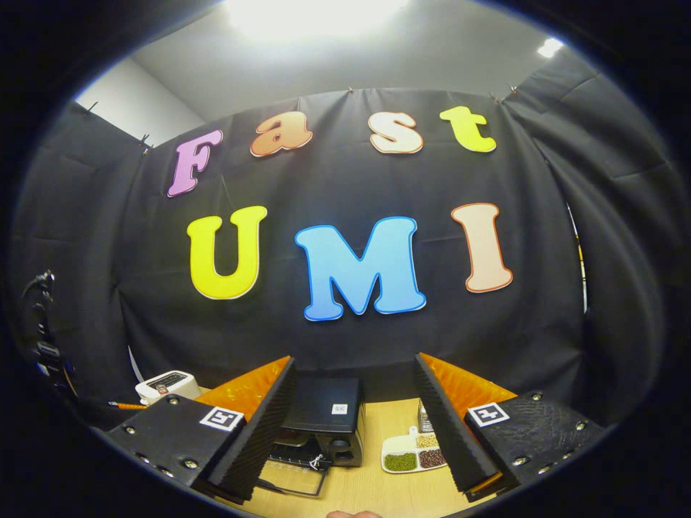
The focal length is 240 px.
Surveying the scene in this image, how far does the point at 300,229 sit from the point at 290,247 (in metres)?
0.065

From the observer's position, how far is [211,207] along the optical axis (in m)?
0.669

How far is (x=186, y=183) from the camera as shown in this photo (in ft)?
2.259

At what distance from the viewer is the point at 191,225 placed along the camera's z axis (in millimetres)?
663

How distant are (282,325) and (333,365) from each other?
201 millimetres

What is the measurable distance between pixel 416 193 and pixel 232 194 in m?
0.587

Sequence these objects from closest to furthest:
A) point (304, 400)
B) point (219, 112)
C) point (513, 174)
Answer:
point (304, 400) → point (513, 174) → point (219, 112)

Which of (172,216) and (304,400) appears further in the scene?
(172,216)

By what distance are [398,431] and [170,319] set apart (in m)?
0.847

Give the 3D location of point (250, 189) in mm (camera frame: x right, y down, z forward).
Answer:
(-310, -257, 670)

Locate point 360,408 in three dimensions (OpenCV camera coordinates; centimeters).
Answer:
(3.0, 36.0, 39.1)

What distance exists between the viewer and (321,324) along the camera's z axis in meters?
0.615

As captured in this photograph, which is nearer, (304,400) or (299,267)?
(304,400)

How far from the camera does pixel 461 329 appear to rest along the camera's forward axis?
22.72 inches

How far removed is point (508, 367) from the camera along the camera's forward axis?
1.795 feet

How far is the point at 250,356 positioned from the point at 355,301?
0.392 m

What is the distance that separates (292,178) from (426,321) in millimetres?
625

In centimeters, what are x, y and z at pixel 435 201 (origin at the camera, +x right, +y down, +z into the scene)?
(26.0, -19.3, 61.4)

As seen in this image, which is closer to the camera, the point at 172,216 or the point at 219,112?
the point at 172,216

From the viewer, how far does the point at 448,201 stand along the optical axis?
0.610 metres

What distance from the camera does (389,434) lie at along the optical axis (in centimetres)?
42.4

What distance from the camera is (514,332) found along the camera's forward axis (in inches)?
21.78

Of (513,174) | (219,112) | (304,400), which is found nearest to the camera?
(304,400)
